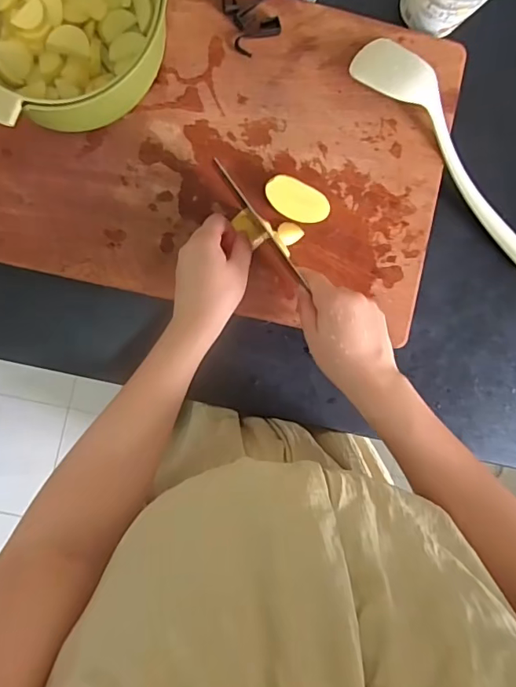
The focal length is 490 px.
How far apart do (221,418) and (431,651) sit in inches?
12.34

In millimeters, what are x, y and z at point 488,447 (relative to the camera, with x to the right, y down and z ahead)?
(267, 118, 605)

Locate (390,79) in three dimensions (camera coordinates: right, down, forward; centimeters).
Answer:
(13.2, -26.4, 47.3)

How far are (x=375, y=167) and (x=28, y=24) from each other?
1.217 ft

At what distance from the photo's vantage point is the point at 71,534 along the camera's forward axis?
12.96 inches

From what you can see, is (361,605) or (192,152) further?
(192,152)

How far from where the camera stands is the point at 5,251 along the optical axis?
0.479 meters

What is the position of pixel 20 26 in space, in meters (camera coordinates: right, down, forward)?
(-0.218, -0.292, 0.412)

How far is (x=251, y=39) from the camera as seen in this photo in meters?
0.488

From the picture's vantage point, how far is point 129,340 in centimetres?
53.7

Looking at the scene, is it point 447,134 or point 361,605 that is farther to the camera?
point 447,134

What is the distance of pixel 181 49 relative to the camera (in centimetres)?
48.5

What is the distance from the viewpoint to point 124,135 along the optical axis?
48.3cm

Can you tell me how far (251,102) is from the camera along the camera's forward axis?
1.637ft

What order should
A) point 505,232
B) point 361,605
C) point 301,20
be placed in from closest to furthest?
1. point 361,605
2. point 301,20
3. point 505,232

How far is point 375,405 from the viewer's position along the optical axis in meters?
0.414

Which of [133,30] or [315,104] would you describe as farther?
[315,104]

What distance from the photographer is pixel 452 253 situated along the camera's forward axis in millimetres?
564

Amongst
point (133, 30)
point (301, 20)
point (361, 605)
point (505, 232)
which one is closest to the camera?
point (361, 605)

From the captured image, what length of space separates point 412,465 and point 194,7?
49.1 cm

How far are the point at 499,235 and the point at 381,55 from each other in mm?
239

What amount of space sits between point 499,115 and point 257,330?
15.92 inches

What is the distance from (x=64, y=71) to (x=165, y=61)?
0.103m
